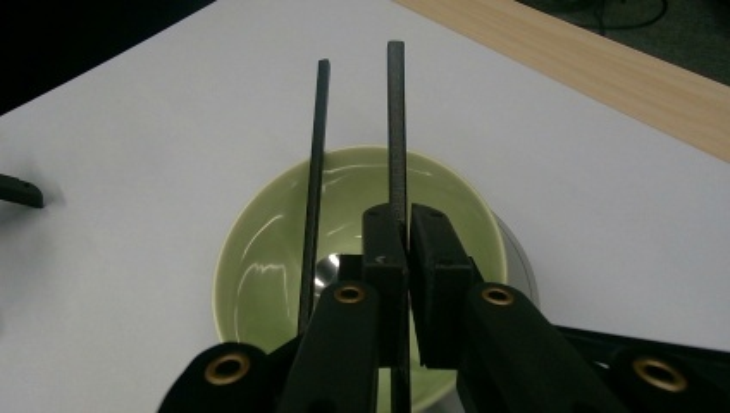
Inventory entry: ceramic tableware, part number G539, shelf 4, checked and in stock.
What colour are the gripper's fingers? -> Black
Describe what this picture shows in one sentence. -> A black robotic gripper holds a thin dark stick over a green bowl on a white surface, with another similar stick next to it.
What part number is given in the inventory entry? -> G539
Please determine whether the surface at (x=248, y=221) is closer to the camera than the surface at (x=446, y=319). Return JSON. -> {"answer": false}
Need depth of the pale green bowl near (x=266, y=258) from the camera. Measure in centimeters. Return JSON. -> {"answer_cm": 18.8}
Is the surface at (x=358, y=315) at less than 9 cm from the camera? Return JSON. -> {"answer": true}
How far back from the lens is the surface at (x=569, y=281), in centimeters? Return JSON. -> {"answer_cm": 20.8}
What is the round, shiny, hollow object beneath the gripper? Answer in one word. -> Bowl
